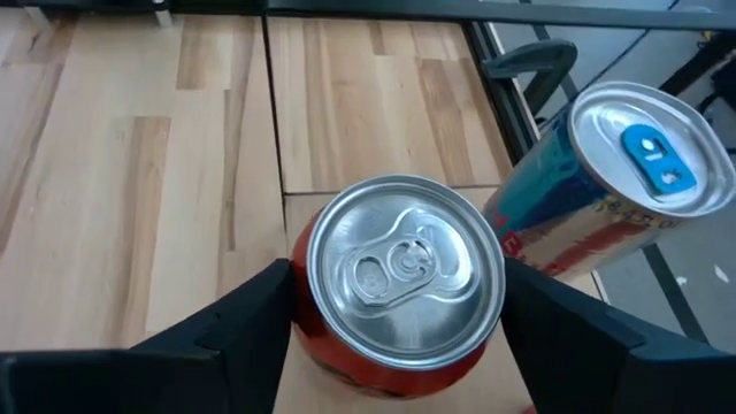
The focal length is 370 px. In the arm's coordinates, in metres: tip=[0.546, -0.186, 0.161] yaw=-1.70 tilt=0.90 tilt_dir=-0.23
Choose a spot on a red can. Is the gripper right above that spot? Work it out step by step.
Red can: pixel (396, 282)
Where the gripper would land: (400, 272)
Error right in the picture ≈ -0.004 m
Error up in the picture ≈ -0.008 m
Picture right, in the arm's axes = (cos(yaw), sin(yaw)) = (cos(-1.70), sin(-1.70)) = (-0.129, -0.992)
Picture up, in the arm's axes = (-sin(yaw), cos(yaw)) = (0.992, -0.129)
Move = error right × picture right + error up × picture up = -0.004 × (-0.129, -0.992) + (-0.008) × (0.992, -0.129) = (-0.007, 0.005) m
Goal = tip + move = (0.546, -0.186) + (-0.007, 0.005) = (0.539, -0.181) m
Length of the move = √((-0.007)² + 0.005²) = 0.009 m
Lined up (within 0.02 m)? 0.009 < 0.02, so yes
